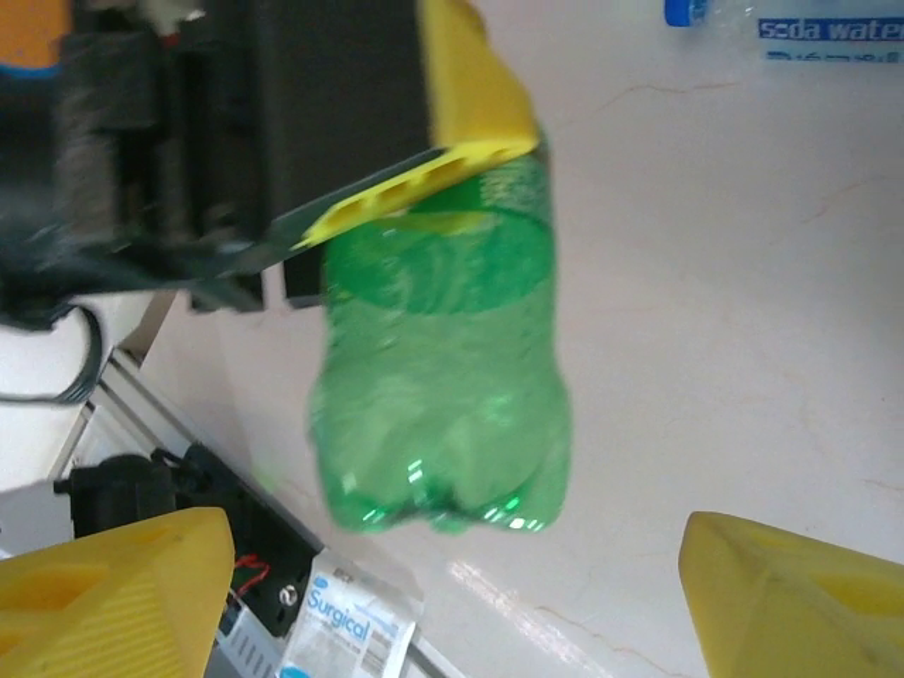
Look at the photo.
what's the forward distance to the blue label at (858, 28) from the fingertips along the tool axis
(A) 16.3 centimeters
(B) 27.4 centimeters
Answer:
B
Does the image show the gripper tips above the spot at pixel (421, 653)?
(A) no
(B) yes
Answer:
B
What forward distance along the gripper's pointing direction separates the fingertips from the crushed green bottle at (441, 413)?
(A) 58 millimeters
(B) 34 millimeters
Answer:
B
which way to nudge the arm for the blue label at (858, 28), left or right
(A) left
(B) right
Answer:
B
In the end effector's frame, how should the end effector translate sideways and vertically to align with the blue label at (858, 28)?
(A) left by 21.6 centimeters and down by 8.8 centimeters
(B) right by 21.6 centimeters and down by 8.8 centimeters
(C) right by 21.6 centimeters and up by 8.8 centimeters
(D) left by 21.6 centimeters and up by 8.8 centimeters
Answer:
C
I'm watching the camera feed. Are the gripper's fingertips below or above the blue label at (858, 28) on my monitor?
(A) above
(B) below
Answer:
B
